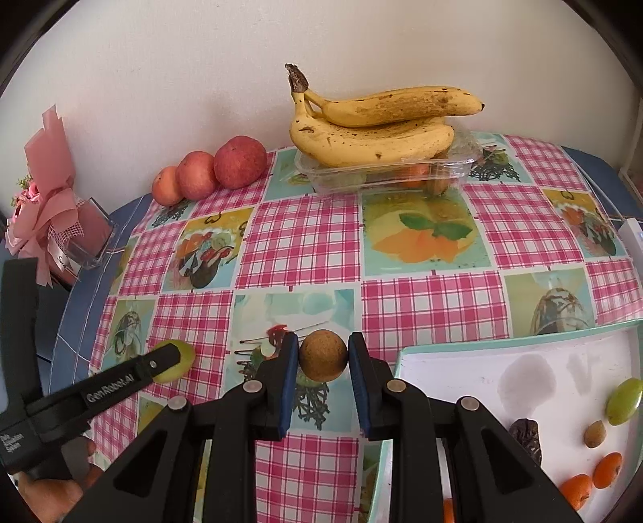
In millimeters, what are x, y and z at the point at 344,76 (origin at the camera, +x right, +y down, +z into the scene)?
(33, -271, 252)

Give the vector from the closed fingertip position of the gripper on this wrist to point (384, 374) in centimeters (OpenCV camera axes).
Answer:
(2.3, 0.1, -4.3)

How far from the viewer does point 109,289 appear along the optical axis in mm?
316

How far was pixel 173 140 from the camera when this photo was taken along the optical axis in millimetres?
345

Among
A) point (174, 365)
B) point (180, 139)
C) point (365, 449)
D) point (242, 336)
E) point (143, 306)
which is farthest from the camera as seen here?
point (180, 139)

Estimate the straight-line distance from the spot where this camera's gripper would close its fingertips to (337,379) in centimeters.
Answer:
6.3

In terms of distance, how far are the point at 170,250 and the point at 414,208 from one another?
31.3cm

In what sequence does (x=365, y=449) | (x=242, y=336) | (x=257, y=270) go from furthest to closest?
(x=257, y=270)
(x=242, y=336)
(x=365, y=449)

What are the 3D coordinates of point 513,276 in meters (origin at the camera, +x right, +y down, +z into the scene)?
(0.167, 0.000, 0.165)

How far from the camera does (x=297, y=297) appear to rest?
0.214 meters

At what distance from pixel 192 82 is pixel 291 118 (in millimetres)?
177

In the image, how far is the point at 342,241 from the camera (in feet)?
0.749

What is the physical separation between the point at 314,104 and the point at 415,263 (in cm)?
19.4

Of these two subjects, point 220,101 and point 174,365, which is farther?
point 220,101

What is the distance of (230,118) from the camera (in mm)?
317

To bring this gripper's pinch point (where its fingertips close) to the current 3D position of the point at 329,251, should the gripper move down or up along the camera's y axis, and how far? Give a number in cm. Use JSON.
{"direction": "up", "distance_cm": 6.0}

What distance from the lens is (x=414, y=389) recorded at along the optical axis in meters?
0.074

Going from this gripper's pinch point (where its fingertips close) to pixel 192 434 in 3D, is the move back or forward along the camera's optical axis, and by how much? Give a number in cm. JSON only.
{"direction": "back", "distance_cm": 7.1}

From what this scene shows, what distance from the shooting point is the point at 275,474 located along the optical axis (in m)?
0.145

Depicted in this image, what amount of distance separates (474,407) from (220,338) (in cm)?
21.3

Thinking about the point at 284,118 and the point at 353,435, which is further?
the point at 284,118

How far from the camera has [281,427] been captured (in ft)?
0.216

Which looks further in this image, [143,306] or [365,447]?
[143,306]

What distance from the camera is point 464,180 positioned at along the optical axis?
0.709 ft

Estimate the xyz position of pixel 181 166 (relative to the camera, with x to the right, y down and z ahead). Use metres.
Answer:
(-0.212, -0.168, 0.307)

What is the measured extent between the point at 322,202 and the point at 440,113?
0.551 feet

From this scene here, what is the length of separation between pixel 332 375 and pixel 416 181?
0.206 meters
